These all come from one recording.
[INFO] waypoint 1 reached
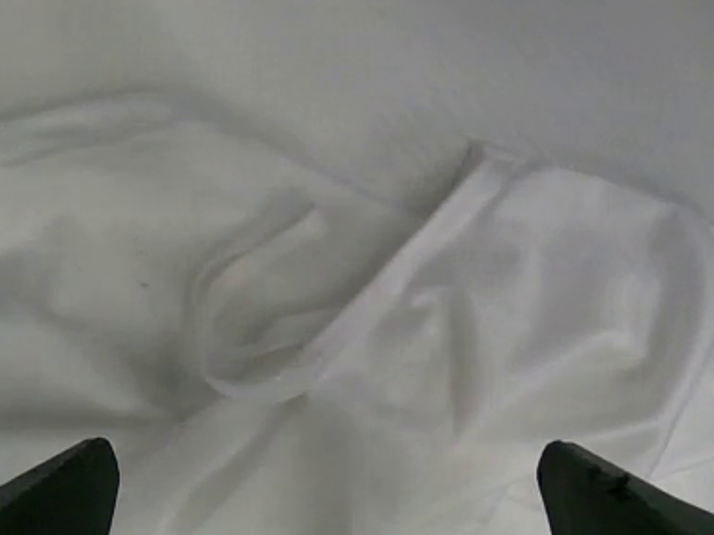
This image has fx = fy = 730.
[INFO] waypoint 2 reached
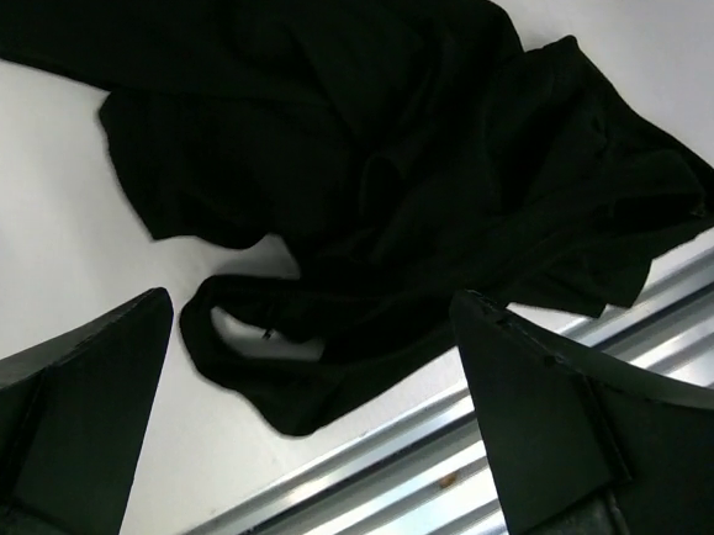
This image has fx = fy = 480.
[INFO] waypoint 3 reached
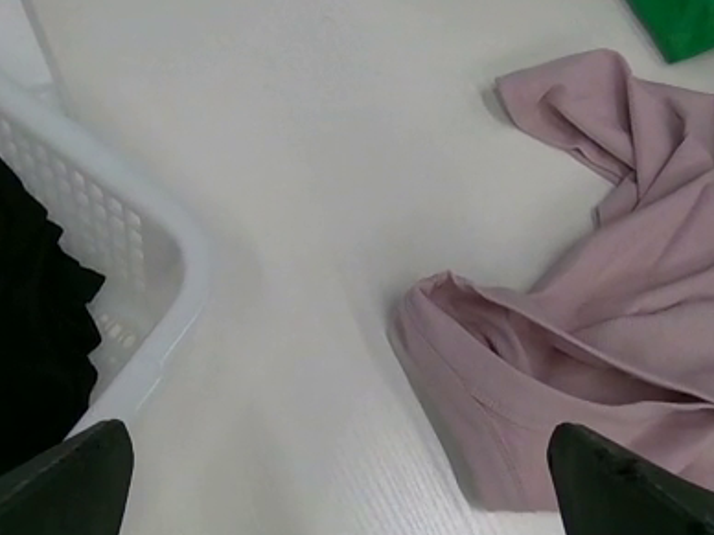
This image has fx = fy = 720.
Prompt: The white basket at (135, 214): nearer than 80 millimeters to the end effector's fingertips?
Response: No.

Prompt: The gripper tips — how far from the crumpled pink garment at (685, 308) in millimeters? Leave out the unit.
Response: 306

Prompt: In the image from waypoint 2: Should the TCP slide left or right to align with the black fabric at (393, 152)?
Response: right

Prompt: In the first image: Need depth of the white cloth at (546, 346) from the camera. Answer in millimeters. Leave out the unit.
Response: 197

